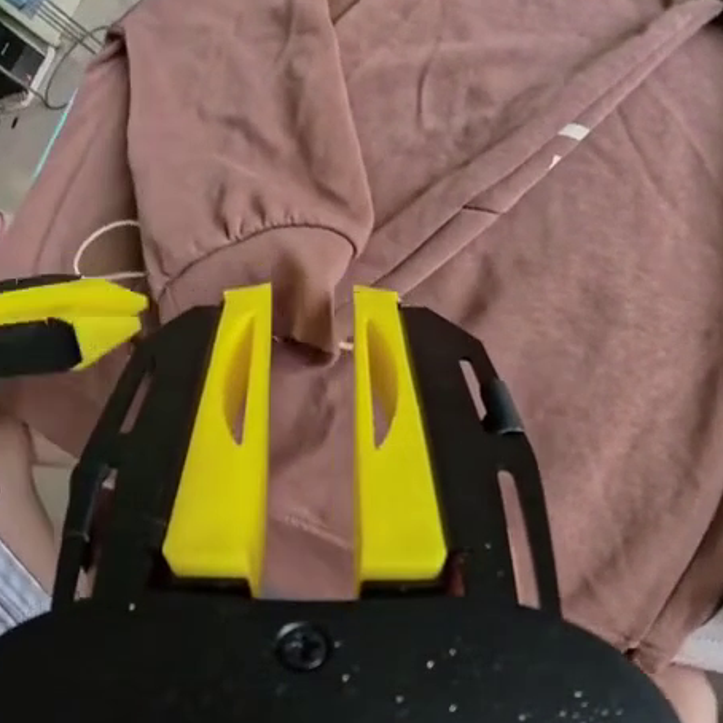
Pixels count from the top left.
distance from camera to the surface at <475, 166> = 20.0 centimetres
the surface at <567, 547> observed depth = 18.3 centimetres
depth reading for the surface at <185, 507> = 6.7 centimetres
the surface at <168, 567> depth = 6.2 centimetres
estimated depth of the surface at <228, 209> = 23.7 centimetres
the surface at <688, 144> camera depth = 18.2 centimetres
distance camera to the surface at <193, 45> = 28.8 centimetres
